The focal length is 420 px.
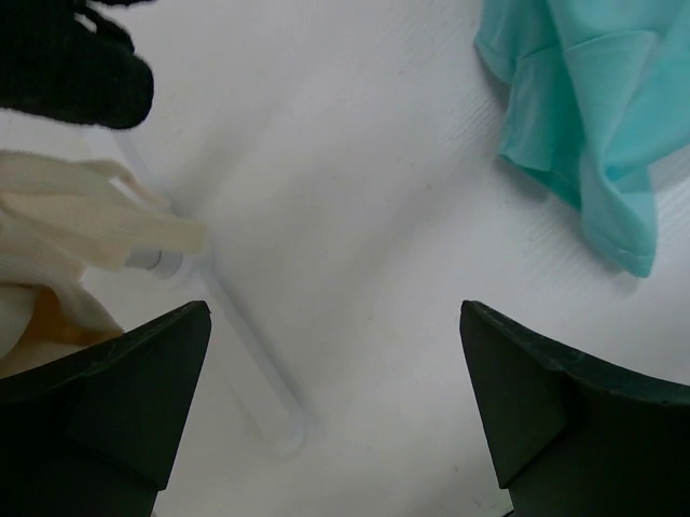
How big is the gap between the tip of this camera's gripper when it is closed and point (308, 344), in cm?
18.3

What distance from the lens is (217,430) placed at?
1.159 feet

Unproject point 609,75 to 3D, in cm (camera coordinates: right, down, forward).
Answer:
(11.4, -8.2, 18.2)

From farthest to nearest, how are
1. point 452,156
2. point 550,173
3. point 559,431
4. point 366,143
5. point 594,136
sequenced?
point 366,143
point 452,156
point 550,173
point 594,136
point 559,431

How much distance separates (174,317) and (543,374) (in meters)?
0.10

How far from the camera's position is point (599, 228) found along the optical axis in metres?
0.23

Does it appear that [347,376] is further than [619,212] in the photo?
Yes

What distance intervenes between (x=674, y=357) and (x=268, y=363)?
10.64 inches

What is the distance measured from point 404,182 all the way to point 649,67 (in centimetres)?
15.0

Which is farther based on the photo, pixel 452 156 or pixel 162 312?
pixel 162 312

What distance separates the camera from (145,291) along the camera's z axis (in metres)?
0.38

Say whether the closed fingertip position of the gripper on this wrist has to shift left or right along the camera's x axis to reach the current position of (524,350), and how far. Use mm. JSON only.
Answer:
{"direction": "right", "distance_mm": 46}

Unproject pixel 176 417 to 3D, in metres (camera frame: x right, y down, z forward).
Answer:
(-0.051, 0.045, 0.124)

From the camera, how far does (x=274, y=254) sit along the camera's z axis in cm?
33.8

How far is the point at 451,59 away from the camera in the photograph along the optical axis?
0.29 meters

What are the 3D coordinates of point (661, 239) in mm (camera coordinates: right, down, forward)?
(185, -15, 246)

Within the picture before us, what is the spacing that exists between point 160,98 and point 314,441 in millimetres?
329

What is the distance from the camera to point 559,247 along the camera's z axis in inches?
10.44

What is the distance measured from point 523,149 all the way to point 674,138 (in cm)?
7.2

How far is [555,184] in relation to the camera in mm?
266

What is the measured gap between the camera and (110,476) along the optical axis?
0.295 ft

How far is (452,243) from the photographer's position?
0.29 metres

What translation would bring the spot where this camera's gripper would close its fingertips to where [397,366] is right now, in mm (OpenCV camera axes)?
(41, 56, 150)

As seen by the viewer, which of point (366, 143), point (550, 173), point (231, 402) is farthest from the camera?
point (231, 402)

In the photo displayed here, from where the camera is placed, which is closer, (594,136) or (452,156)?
(594,136)

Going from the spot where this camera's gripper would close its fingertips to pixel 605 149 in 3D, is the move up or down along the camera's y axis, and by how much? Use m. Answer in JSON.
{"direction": "up", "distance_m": 0.070}
